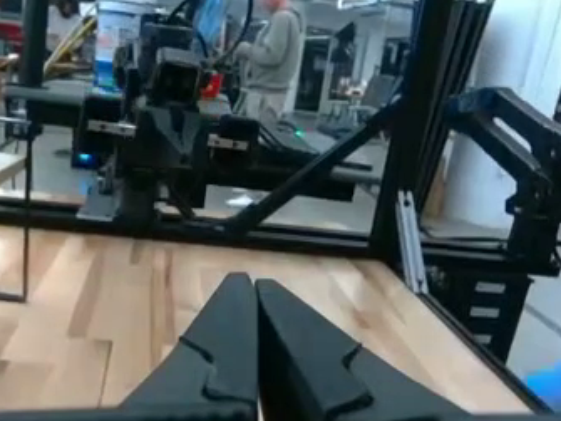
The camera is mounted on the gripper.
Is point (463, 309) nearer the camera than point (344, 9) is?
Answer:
yes
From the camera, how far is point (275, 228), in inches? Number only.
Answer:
33.6
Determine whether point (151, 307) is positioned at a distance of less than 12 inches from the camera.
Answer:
no
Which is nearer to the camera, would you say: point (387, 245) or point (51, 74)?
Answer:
point (387, 245)
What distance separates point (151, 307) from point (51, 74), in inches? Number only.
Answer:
34.5
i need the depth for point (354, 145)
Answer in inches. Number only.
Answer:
32.4
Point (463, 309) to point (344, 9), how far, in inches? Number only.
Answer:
156.3
